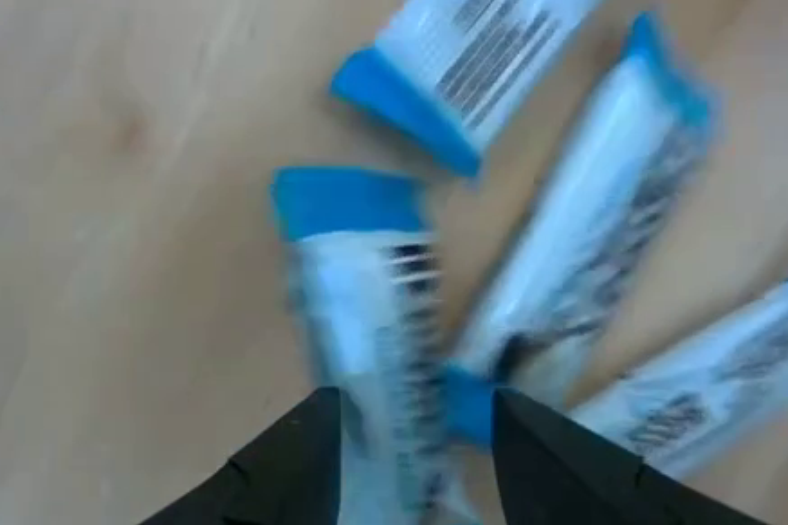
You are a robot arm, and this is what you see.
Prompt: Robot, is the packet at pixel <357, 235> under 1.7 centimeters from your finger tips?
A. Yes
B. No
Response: B

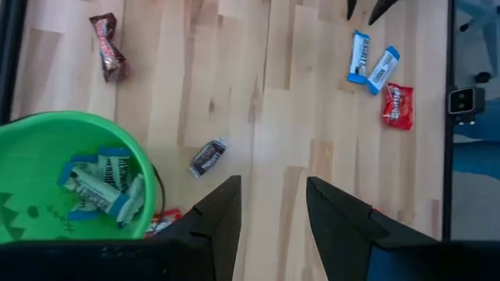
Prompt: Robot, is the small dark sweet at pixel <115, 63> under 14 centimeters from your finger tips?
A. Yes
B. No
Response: B

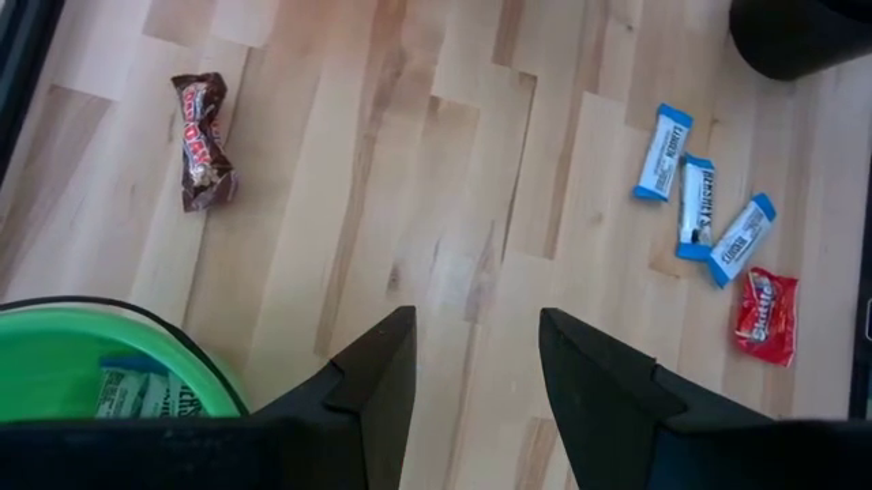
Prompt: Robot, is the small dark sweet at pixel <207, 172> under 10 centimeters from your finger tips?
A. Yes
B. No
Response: B

